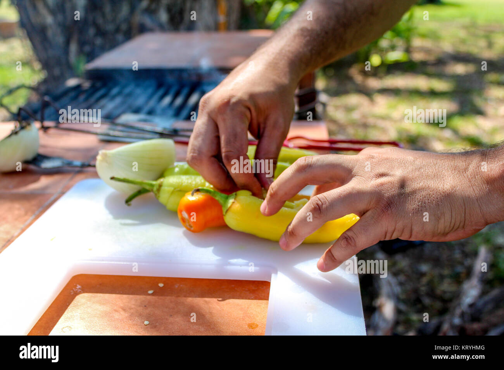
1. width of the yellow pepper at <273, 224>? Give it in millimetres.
It measures about 43 mm.
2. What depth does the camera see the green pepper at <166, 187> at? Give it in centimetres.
The camera is 73.7 cm from the green pepper at <166, 187>.
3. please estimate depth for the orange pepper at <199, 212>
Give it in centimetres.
About 69.5 cm.
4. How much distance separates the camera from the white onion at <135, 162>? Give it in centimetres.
It's about 76.5 cm away.
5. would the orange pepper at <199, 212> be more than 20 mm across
yes
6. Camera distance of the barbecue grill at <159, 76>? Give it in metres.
I'd say 1.261 m.
